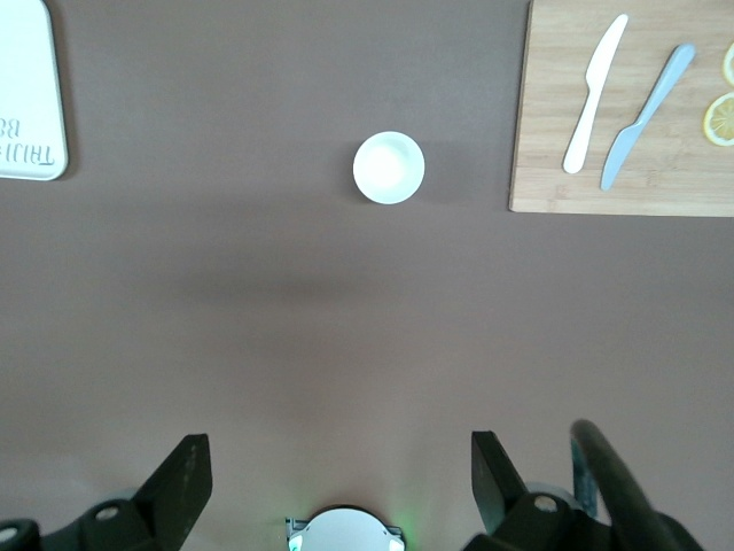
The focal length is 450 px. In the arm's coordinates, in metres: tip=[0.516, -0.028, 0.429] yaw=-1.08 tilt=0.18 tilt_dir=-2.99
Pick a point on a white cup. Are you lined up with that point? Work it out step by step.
White cup: pixel (388, 161)
Going straight down, the gripper lands at: (377, 230)
Offset right in the image ≈ 0.014 m
Offset up in the image ≈ 0.089 m
Image right, in the arm's axes = (cos(yaw), sin(yaw)) = (cos(-1.08), sin(-1.08)) = (0.471, -0.882)
Image up, in the arm's axes = (-sin(yaw), cos(yaw)) = (0.882, 0.471)
Move = offset right * image right + offset up * image up = 0.014 * (0.471, -0.882) + 0.089 * (0.882, 0.471) = (0.085, 0.030) m
Target = tip + move = (0.516, -0.028) + (0.085, 0.030) = (0.601, 0.002) m
Distance to move = sqrt(0.085^2 + 0.030^2) = 0.090 m
Lined up (within 0.02 m)? 0.090 >= 0.02, so no
